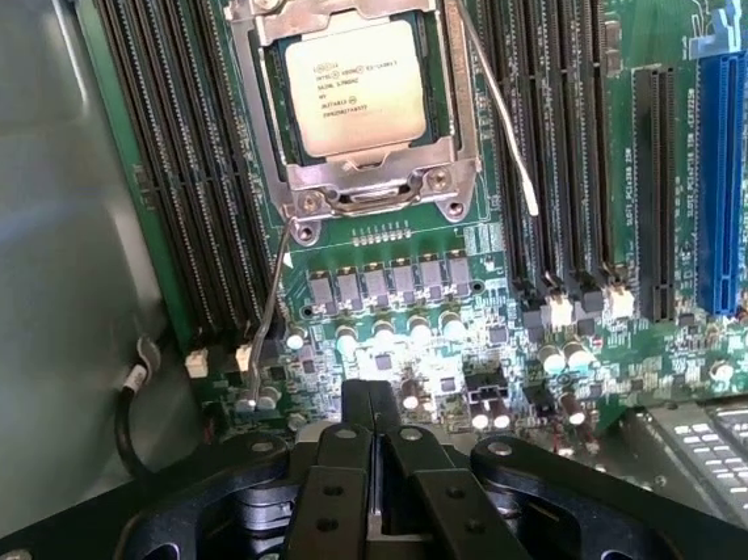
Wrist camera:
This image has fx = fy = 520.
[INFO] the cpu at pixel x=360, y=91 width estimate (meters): 0.04
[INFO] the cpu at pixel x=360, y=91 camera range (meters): 0.17
